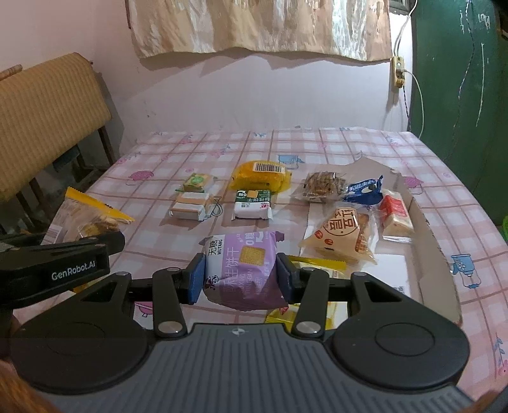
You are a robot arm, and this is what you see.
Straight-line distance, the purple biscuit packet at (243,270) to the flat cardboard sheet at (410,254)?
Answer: ~25.1 cm
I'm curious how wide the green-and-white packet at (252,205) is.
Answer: I'd put it at 5.2 cm.
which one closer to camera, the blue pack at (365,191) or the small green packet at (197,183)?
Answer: Closer: the blue pack
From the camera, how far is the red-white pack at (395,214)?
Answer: It's roughly 26.9 cm from the lens.
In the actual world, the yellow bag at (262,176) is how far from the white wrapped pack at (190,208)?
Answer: About 11.9 cm, straight-line.
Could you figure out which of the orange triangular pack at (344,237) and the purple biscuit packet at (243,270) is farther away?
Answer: The orange triangular pack, I'd say.
